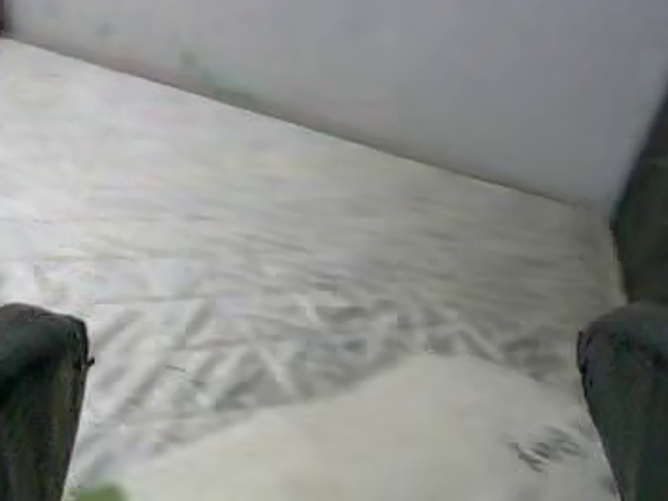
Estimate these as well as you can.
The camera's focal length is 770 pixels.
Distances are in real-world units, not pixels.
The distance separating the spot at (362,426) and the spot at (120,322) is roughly 0.381 m.
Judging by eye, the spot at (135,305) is 0.822 m from the camera.
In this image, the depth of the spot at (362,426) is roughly 0.497 m.
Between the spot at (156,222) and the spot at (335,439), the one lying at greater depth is the spot at (156,222).
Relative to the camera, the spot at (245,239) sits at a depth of 1.015 m.
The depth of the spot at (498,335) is 0.944 m.
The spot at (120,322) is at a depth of 0.788 m.
